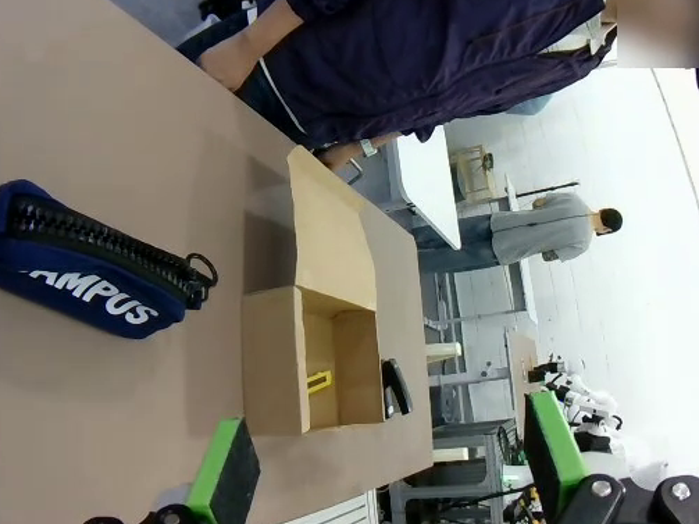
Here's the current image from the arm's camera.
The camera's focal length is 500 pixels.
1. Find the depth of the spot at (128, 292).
Its depth is about 40.3cm.
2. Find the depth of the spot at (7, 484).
Its depth is about 31.1cm.
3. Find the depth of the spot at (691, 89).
Its depth is about 366.5cm.
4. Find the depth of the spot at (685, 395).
Its depth is about 317.8cm.
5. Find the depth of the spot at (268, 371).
Its depth is about 60.2cm.
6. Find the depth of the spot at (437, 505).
Its depth is about 261.2cm.
